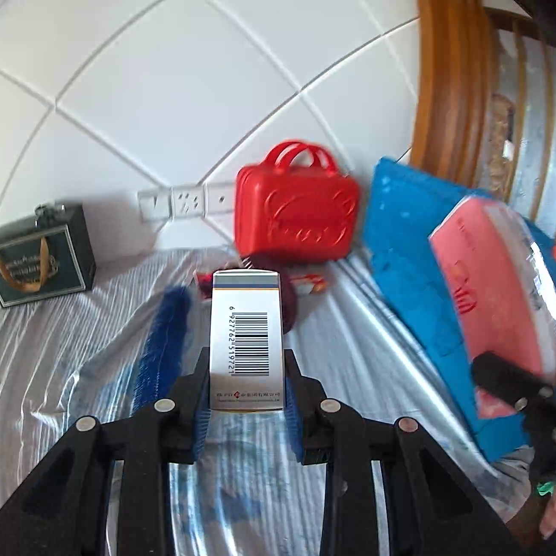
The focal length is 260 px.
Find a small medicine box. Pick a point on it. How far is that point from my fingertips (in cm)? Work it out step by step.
Where the fingertips would meet: pixel (243, 357), depth ≈ 13.1 cm
Small medicine box: pixel (246, 338), depth ≈ 10.3 cm
Ahead = object depth - fingertip depth = 10.3 - 13.1 = -2.8 cm
Right of the fingertips ≈ 0.1 cm
Down from the fingertips ≈ -1.5 cm
Straight-line distance = sqrt(ahead^2 + right^2 + down^2) = sqrt((-2.8)^2 + 0.1^2 + (-1.5)^2) = 3.2 cm
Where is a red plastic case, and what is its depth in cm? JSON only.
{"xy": [294, 205], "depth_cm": 52.7}
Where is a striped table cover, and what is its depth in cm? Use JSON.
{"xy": [31, 363], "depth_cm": 34.9}
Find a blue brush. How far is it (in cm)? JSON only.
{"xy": [164, 342], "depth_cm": 40.2}
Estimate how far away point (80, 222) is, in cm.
50.2
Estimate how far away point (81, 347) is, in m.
0.403
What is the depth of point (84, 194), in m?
0.504
